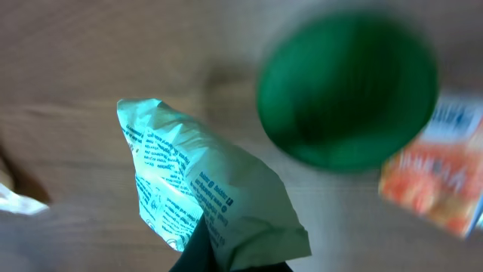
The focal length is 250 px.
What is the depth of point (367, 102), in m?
0.092
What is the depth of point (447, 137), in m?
0.128
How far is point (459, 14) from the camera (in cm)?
13.7
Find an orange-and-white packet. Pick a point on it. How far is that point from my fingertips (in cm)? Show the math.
Where the fingertips would meet: pixel (238, 225), depth ≈ 9.5 cm
Orange-and-white packet: pixel (432, 180), depth ≈ 14.2 cm
Forward = object depth − fingertip depth = 14.2 − 9.5 = 4.7 cm
Right of the fingertips ≈ 11.3 cm
Down from the fingertips ≈ -0.8 cm
Total distance = √(forward² + right² + down²) = √(4.7² + 11.3² + (-0.8)²) = 12.3 cm
